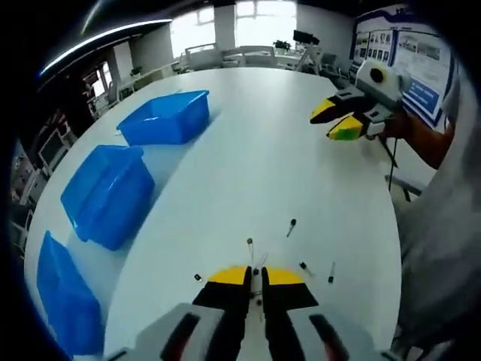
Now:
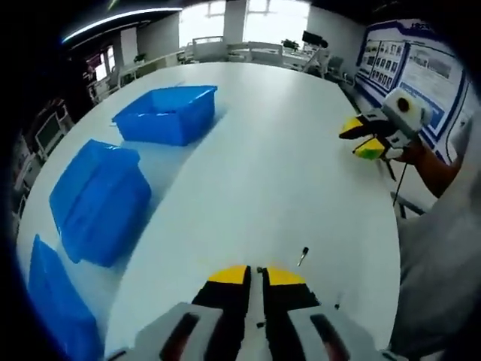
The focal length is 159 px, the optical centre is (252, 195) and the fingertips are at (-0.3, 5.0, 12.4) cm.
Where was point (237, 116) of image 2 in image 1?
[231, 116]
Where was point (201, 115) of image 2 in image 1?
[197, 116]
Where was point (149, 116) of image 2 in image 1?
[151, 121]
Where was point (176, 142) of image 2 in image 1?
[175, 141]
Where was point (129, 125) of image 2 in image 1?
[133, 131]
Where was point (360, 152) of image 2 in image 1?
[334, 134]
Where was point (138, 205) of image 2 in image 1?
[142, 194]
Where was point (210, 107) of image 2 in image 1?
[205, 109]
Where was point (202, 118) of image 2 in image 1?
[198, 119]
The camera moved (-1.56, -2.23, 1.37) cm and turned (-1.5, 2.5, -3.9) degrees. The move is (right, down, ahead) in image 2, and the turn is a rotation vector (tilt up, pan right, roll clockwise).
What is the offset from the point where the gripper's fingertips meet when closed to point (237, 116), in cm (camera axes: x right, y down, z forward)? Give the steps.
In image 1: (231, 116)
Lens distortion: small
With the camera's turn undone = (231, 116) rotated by (1.5, -2.5, 3.9) degrees = (229, 109)
Parallax in x = 229 - 237 = -8 px, too small to triangulate
Depth: about 25.3 cm
Right of the camera: about -2.6 cm
Down from the camera: about -13.8 cm
From the fingertips = (right, down, depth) - fingertips = (-2.6, -13.8, 25.3) - (-0.3, 5.0, 12.4) = (-2.3, -18.8, 12.9) cm
Is that point where the fingertips would close? no
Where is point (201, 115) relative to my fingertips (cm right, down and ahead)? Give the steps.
In image 1: (197, 116)
Lens distortion: too large to triangulate
Depth: about 20.5 cm
Right of the camera: about -7.5 cm
Down from the camera: about -11.9 cm
From the fingertips = (right, down, depth) - fingertips = (-7.5, -11.9, 20.5) - (-0.3, 5.0, 12.4) = (-7.2, -16.9, 8.1) cm
Is that point where the fingertips would close? no
